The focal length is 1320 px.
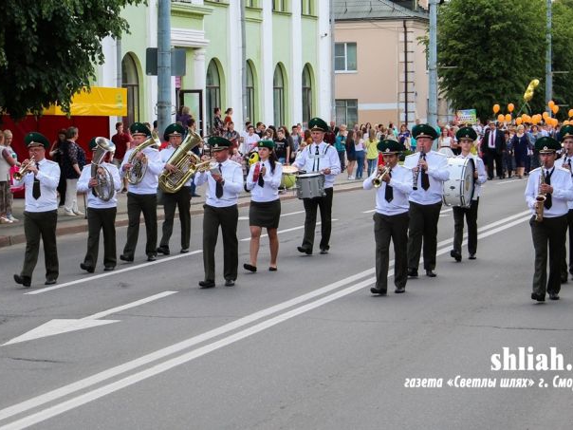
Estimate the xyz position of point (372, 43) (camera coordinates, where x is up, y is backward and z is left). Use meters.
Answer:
(9.38, -71.90, -4.69)

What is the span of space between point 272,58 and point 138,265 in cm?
3199

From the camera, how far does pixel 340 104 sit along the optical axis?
239 ft

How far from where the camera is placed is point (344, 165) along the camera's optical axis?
46764 millimetres

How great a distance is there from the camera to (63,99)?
24368 millimetres

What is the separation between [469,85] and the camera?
6102cm

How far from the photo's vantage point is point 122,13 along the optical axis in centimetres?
3776

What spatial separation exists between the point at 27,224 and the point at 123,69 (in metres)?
23.0

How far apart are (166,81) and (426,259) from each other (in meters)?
12.9

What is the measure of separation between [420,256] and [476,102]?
43.5 m

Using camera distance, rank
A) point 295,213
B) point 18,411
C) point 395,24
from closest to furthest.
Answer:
point 18,411, point 295,213, point 395,24

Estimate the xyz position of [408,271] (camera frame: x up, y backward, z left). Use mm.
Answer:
(-700, -16455, -1524)

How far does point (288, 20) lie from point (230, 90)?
683cm

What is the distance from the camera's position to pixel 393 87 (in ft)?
236

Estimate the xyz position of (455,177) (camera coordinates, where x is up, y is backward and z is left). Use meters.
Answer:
(0.51, -18.29, -2.35)

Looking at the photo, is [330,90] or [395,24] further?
[395,24]

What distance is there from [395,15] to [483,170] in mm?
53771

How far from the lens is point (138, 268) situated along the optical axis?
1797 centimetres

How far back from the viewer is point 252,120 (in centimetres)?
4848

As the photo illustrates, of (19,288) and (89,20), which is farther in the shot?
(89,20)

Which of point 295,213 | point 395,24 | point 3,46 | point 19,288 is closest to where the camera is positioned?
point 19,288

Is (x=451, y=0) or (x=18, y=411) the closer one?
(x=18, y=411)

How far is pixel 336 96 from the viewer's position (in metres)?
72.0
